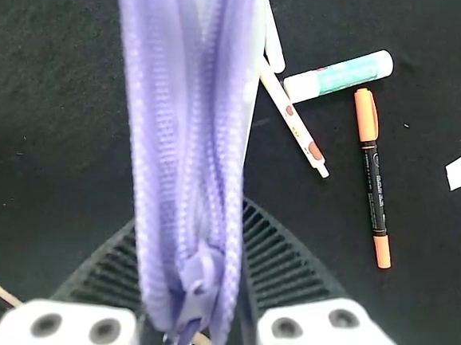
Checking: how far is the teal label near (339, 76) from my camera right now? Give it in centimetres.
about 27 cm
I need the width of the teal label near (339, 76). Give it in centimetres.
about 2 cm
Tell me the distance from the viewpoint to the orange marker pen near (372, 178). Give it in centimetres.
about 28 cm
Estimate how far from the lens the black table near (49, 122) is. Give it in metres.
about 0.26 m
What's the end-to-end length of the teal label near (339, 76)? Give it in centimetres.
about 5 cm
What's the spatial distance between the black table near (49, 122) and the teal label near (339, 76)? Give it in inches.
about 8 in
